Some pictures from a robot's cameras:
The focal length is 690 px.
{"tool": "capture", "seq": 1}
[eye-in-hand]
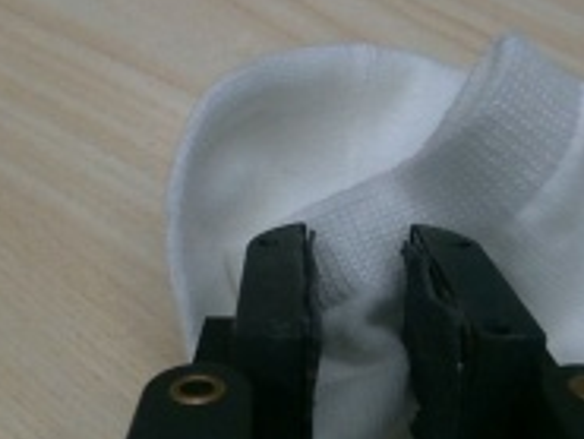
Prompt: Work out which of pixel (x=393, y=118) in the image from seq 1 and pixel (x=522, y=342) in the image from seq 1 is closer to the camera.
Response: pixel (x=522, y=342) in the image from seq 1

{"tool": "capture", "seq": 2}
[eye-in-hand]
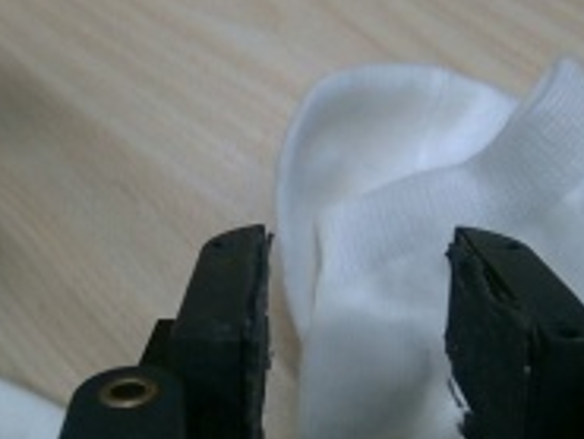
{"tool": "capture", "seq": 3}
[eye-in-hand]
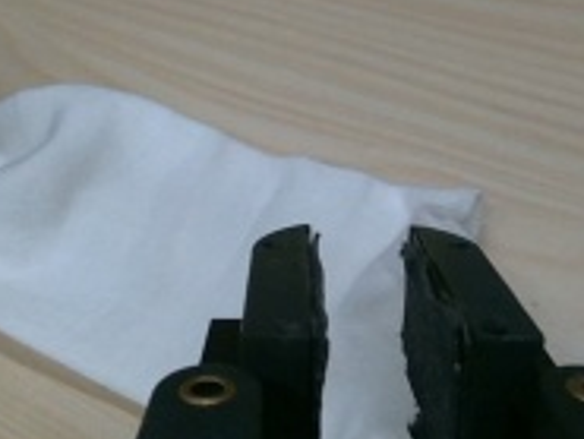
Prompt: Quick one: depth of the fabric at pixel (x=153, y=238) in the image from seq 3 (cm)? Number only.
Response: 19.2

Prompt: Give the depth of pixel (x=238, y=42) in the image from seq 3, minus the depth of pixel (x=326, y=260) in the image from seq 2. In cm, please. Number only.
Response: 12.6

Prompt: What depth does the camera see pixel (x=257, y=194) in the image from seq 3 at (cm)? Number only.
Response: 19.6

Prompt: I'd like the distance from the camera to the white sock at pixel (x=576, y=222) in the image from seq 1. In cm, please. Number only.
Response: 10.3

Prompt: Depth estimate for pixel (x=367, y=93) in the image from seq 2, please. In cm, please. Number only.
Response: 12.3

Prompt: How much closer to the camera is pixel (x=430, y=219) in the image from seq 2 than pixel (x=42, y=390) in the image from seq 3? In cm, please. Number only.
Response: 6.3

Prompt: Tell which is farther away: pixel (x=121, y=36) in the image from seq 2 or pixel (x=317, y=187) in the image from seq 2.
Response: pixel (x=121, y=36) in the image from seq 2

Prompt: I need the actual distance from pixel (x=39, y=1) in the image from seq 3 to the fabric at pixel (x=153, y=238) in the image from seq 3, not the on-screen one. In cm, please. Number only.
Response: 12.5

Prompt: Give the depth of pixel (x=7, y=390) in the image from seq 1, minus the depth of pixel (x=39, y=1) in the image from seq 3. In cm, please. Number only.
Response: -14.5

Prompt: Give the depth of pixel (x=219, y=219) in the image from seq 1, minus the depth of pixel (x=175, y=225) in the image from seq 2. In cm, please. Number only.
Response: -3.9

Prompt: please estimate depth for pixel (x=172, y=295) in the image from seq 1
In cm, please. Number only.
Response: 11.8

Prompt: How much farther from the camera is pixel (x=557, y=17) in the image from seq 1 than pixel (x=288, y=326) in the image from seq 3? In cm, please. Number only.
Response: 7.0

